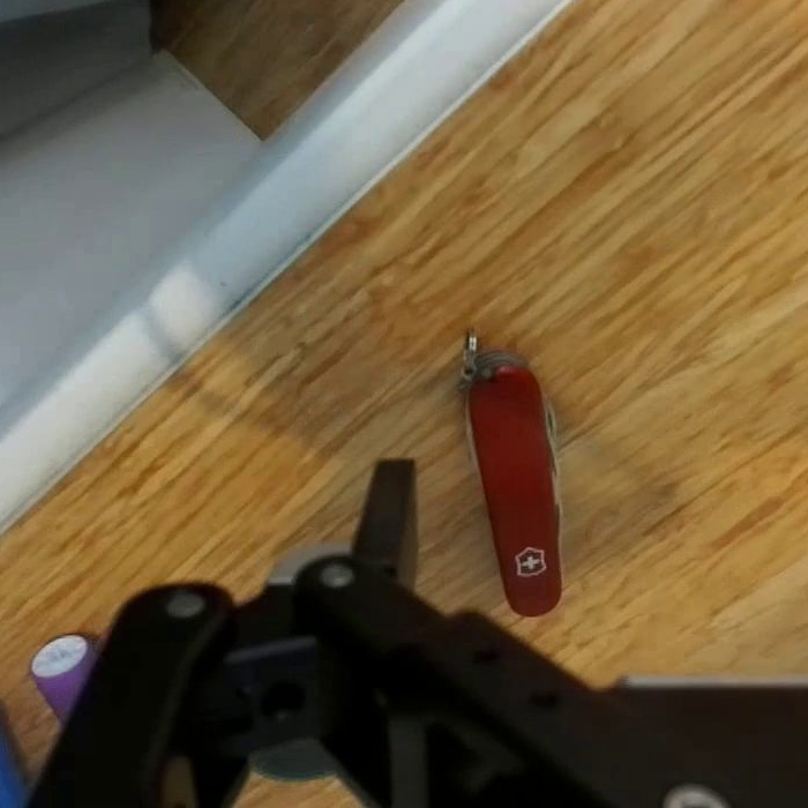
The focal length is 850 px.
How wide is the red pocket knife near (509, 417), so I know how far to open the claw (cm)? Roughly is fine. 2 centimetres.
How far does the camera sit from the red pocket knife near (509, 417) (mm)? 229 millimetres.
